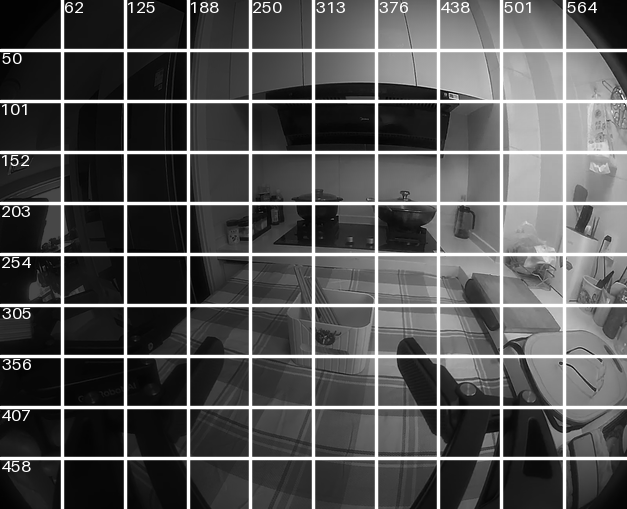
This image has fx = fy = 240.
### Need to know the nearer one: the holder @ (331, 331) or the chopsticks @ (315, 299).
the holder

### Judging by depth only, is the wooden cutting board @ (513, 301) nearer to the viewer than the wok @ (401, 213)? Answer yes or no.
yes

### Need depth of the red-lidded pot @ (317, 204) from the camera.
1087 millimetres

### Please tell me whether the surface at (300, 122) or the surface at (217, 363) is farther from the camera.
the surface at (300, 122)

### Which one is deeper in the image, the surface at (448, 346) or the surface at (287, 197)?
the surface at (287, 197)

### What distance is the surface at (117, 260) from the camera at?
1238 millimetres

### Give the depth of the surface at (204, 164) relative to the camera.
863 millimetres

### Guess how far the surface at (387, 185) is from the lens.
1283 millimetres

